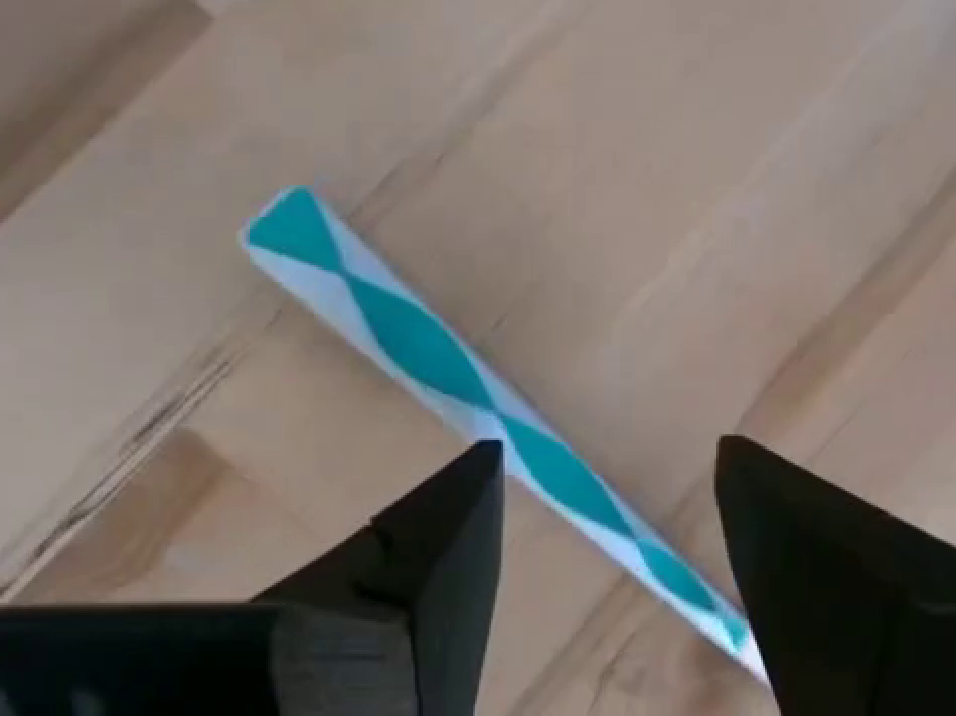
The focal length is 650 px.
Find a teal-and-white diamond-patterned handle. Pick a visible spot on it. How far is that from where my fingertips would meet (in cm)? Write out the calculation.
Where the fingertips would meet: pixel (614, 465), depth ≈ 10.9 cm
Teal-and-white diamond-patterned handle: pixel (482, 403), depth ≈ 11.8 cm
Forward = object depth − fingertip depth = 11.8 − 10.9 = 0.9 cm
Right of the fingertips ≈ -2.3 cm
Down from the fingertips ≈ -1.0 cm
Straight-line distance = √(forward² + right² + down²) = √(0.9² + (-2.3)² + (-1.0)²) = 2.7 cm
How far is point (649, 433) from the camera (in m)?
0.129
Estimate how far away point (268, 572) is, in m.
0.117
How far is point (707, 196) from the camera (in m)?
0.129
